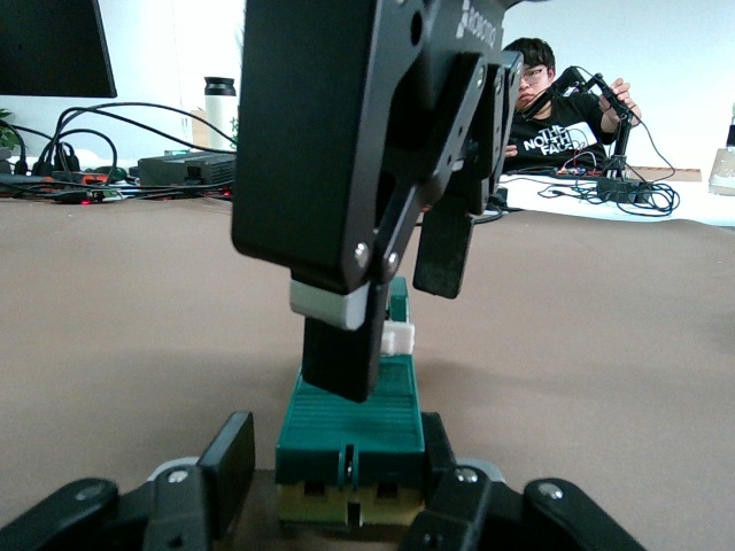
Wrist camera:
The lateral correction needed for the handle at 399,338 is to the right.
